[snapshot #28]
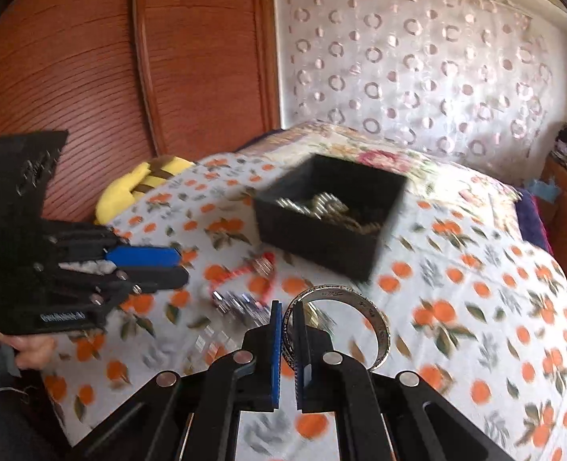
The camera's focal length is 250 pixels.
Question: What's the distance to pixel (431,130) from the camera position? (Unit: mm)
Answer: 1625

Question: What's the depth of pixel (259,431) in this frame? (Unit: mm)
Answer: 121

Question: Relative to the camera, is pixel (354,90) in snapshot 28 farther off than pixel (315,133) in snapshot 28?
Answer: Yep

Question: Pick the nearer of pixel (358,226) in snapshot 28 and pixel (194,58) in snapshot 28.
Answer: pixel (358,226) in snapshot 28

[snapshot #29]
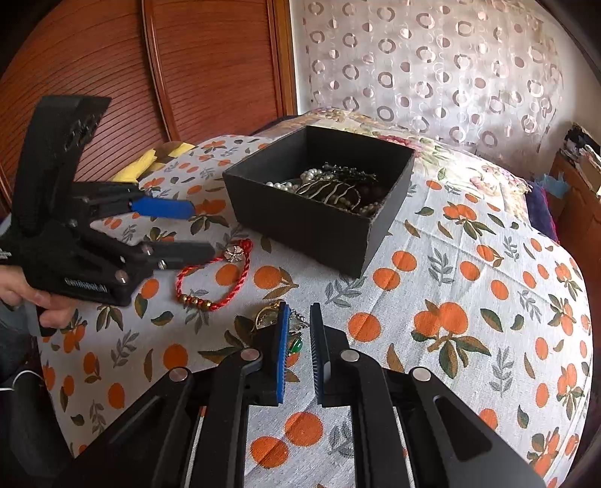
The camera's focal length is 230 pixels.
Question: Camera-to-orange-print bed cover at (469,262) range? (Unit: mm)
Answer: 163

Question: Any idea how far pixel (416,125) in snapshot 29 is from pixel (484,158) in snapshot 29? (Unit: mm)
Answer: 667

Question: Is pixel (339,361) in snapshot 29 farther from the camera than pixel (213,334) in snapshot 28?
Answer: Nope

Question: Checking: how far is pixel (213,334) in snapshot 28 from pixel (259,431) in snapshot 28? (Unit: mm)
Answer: 88

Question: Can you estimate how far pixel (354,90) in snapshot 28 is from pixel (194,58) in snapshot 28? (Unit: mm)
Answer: 1470

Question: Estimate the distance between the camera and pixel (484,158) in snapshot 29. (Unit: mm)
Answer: 1357

